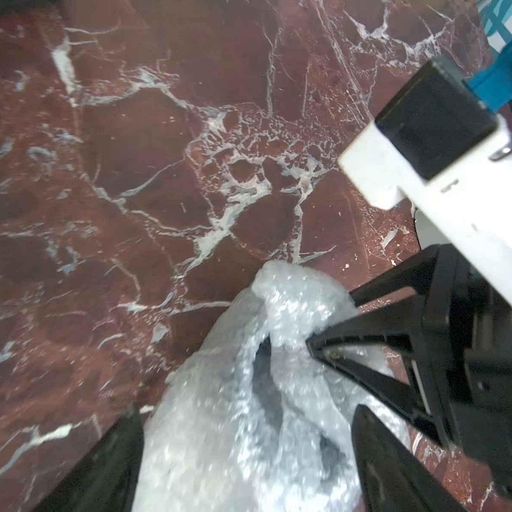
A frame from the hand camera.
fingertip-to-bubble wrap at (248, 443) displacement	right by 0 centimeters, down by 5 centimeters, forward by 3 centimeters
